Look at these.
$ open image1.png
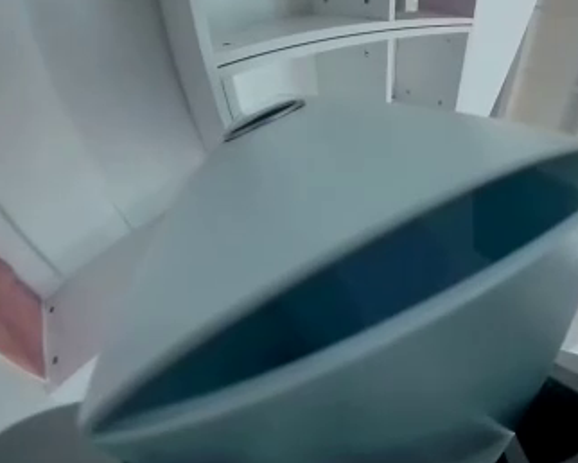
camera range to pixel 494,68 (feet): 3.5
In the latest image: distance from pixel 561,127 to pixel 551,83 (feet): 2.7
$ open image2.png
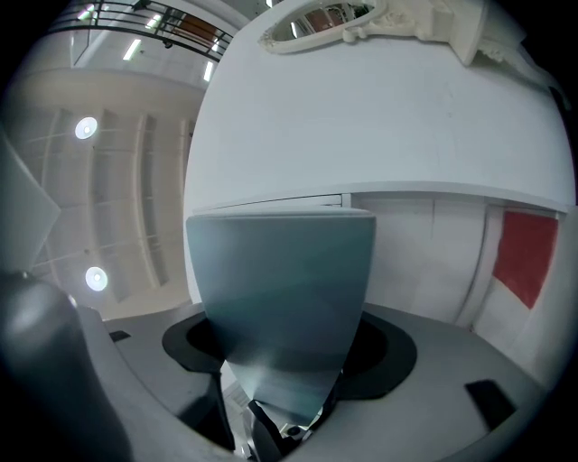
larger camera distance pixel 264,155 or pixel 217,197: pixel 217,197
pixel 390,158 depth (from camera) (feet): 1.1
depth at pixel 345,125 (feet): 1.2
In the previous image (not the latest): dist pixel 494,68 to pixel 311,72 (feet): 4.1
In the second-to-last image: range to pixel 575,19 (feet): 6.0
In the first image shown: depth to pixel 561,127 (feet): 9.5
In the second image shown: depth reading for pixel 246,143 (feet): 2.1
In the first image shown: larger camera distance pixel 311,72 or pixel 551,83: pixel 551,83
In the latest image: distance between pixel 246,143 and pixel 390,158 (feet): 2.2
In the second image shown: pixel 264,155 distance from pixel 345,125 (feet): 1.2
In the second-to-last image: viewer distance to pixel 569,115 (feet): 8.7
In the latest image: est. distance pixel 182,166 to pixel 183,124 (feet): 4.9
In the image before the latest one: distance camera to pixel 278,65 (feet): 2.0
